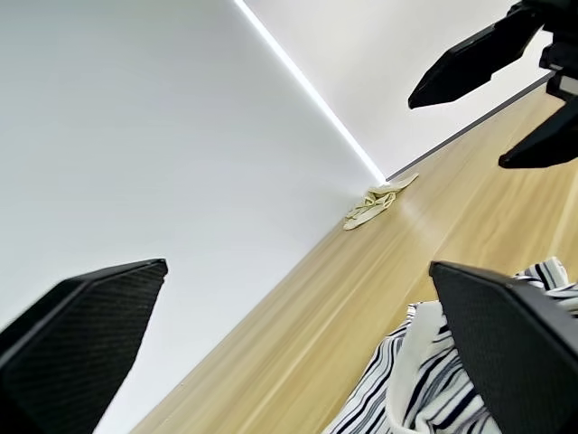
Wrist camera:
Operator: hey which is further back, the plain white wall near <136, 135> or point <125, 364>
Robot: plain white wall near <136, 135>
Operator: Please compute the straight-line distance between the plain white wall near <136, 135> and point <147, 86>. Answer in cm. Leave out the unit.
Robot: 16.0
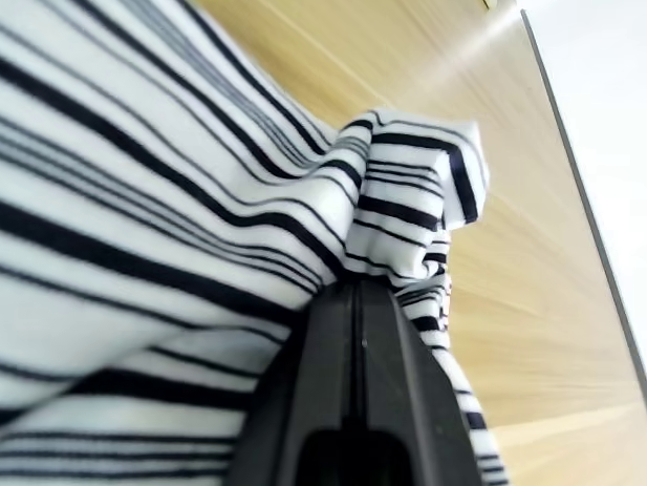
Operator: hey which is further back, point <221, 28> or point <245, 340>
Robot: point <221, 28>
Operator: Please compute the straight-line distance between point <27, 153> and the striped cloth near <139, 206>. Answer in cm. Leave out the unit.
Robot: 2.3
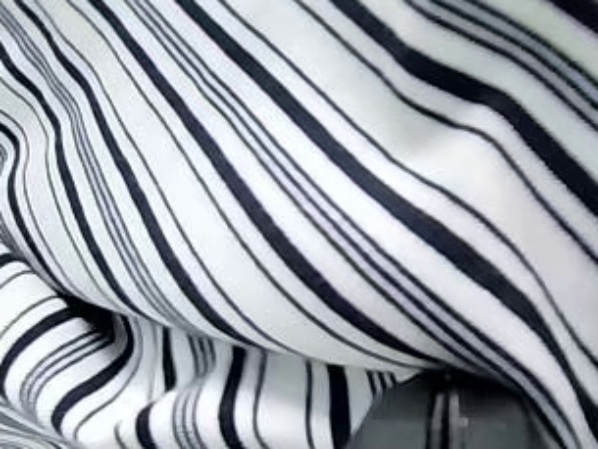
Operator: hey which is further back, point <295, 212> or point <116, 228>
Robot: point <116, 228>
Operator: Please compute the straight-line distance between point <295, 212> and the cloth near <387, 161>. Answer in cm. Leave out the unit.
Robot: 1.7
